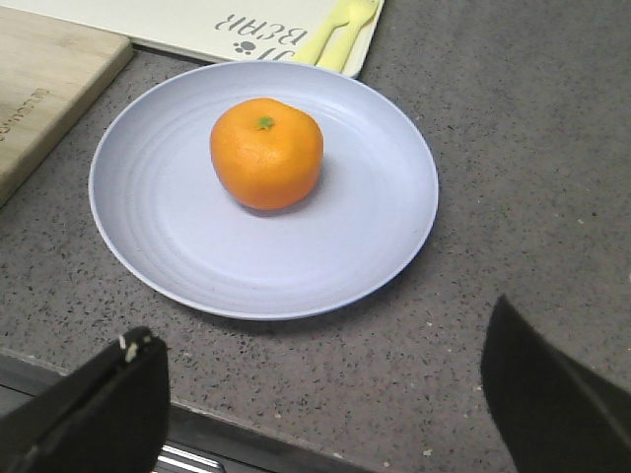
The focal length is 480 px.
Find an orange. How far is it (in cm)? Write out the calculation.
Pixel: (266, 143)
Edge pixels: (266, 98), (266, 209)
Size in pixels = 209 − 98 = 111 px
True size ≈ 7.2 cm
Depth = focal length × true size ÷ size in pixels = 480 × 7.2 ÷ 111 = 31.1 cm
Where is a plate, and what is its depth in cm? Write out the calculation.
Pixel: (229, 260)
Edge pixels: (89, 190), (437, 190)
Size in pixels = 437 − 89 = 348 px
True size ≈ 21.9 cm
Depth = focal length × true size ÷ size in pixels = 480 × 21.9 ÷ 348 = 30.2 cm
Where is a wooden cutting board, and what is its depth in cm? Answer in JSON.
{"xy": [57, 63], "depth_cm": 39.0}
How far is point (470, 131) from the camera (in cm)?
40.2
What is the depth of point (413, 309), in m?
0.299
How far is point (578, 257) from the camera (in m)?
0.333
